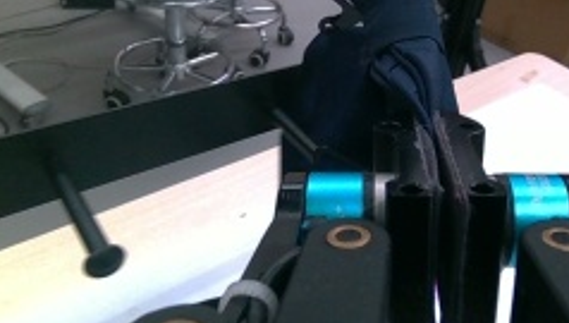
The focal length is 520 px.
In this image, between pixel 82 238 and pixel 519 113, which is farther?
pixel 519 113

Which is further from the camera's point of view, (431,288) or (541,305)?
(431,288)

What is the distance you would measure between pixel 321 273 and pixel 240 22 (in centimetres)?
178.6

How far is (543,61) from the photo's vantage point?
653 millimetres

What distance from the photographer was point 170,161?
174mm

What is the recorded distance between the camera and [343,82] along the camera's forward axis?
136 mm

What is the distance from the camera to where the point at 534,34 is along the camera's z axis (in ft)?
6.28

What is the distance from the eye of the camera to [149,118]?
0.528 ft

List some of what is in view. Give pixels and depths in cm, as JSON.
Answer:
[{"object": "cloth", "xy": [381, 25], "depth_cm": 11.1}]

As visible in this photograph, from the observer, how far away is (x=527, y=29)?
193.1 centimetres

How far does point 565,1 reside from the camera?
5.746 ft

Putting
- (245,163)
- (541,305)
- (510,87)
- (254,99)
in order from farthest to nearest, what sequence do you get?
(510,87) > (245,163) > (254,99) > (541,305)

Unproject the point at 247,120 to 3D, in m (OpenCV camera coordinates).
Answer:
(-0.012, -0.014, 0.181)

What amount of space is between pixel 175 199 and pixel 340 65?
1.022 feet

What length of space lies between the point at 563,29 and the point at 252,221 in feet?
6.12

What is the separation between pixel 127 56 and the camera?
168.8 cm

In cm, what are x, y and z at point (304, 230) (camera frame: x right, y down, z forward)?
(0.4, 1.1, 8.5)

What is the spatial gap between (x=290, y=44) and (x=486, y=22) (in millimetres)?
846
